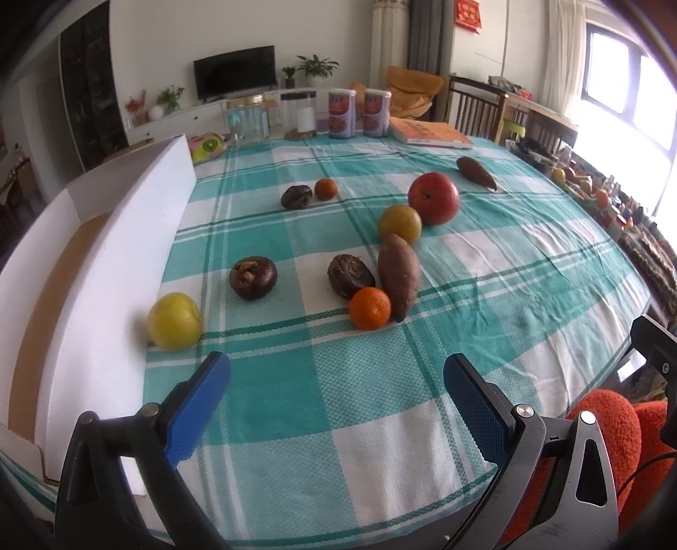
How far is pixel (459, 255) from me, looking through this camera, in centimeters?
27 cm
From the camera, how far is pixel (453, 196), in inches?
11 in
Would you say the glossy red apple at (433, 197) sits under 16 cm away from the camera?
no
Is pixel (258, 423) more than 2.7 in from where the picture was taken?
yes
